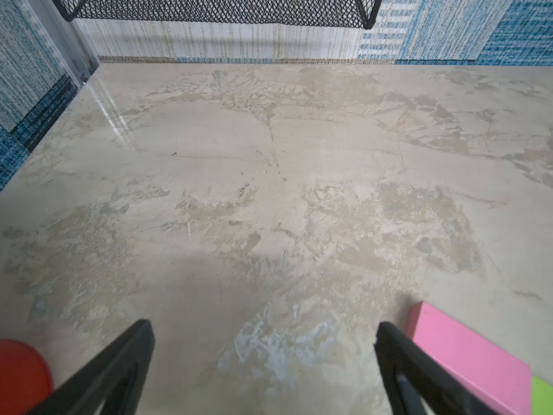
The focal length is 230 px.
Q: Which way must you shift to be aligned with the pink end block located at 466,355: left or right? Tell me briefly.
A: Hmm, right.
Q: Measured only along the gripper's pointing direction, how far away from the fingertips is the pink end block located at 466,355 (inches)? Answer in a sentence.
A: The pink end block located at 466,355 is 0.7 inches ahead.
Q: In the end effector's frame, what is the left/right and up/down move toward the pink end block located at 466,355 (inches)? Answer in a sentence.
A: To line the gripper up with the pink end block located at 466,355 in its own frame, it should move 4.3 inches right and 1.6 inches down.
